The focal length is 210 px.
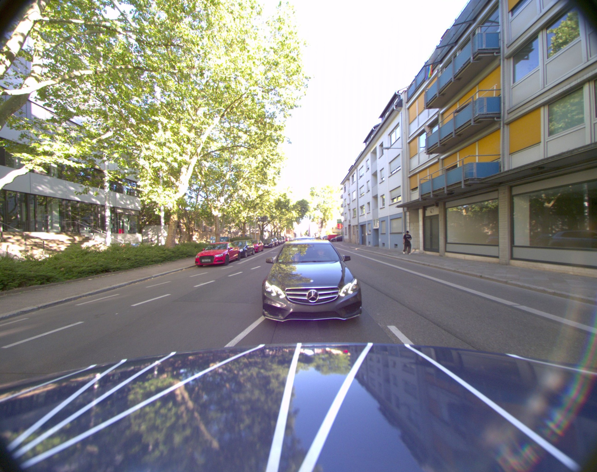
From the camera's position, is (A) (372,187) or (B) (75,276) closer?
(B) (75,276)

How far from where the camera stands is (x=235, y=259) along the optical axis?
558 inches

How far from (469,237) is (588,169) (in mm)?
6949

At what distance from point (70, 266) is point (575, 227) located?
26161mm

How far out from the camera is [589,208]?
1264cm

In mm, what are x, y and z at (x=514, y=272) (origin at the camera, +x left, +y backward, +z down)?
(-8363, -8157, 1315)

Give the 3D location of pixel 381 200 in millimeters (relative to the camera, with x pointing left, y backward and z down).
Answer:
(-9042, -23061, -4148)

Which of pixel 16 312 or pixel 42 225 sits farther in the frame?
pixel 42 225

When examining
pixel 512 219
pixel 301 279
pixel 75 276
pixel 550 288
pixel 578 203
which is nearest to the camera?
pixel 301 279

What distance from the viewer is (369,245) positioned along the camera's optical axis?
27631mm

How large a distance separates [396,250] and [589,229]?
10965 millimetres

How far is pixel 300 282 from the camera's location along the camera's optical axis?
3682 millimetres

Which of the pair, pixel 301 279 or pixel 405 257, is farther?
pixel 405 257

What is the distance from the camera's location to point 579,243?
12703 millimetres

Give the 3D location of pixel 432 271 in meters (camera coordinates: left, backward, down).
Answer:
(-6.13, -9.70, 1.52)

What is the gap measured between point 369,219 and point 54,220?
32496mm

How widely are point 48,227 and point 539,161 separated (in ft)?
105

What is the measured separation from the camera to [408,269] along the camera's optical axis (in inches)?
406

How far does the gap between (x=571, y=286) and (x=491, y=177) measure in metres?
5.06

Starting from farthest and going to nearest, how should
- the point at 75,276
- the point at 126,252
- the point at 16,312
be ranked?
the point at 126,252, the point at 75,276, the point at 16,312

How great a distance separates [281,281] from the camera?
397 cm

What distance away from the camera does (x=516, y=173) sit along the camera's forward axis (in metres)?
7.46

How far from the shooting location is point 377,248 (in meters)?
24.0
